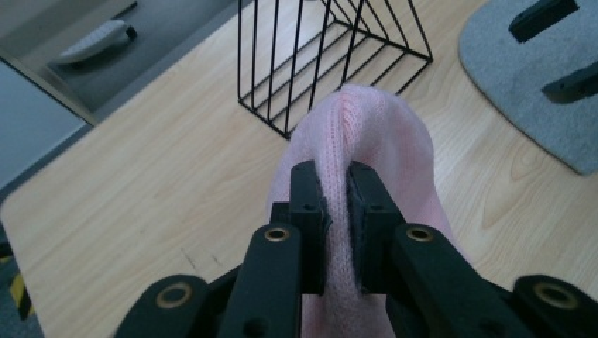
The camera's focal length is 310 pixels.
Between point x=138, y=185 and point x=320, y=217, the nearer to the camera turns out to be point x=320, y=217.
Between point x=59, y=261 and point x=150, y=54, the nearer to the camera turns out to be point x=59, y=261.
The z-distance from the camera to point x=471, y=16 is 39.1 centimetres.
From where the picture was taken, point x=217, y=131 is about 38.6 centimetres away.
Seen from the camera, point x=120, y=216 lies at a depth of 35.4 centimetres.
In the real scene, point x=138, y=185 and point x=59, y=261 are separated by 11.7 centimetres, point to point.
